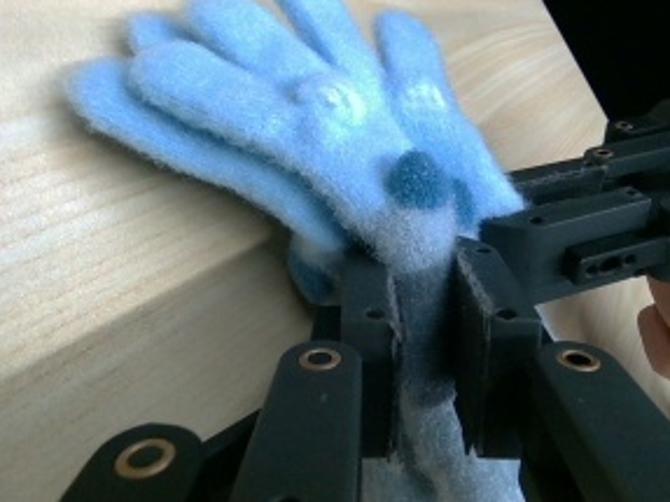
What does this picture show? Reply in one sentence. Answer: A black gripper is holding fuzzy blue and grey gloves over a light wooden surface.
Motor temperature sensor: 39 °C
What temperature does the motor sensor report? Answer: The motor sensor reports 39 °C.
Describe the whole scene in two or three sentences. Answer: Soft blue gloves with grey cuffs and darker blue spots are held between the jaws of a black gripper. Another black gripper-like device reaches in from the right, with part of a person's hand at the edge. Behind them is a pale surface with wood grain, and the top right corner is dark.
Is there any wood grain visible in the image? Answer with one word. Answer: Yes
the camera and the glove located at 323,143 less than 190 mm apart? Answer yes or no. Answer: Yes
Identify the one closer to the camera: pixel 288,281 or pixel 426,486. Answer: Pixel 426,486
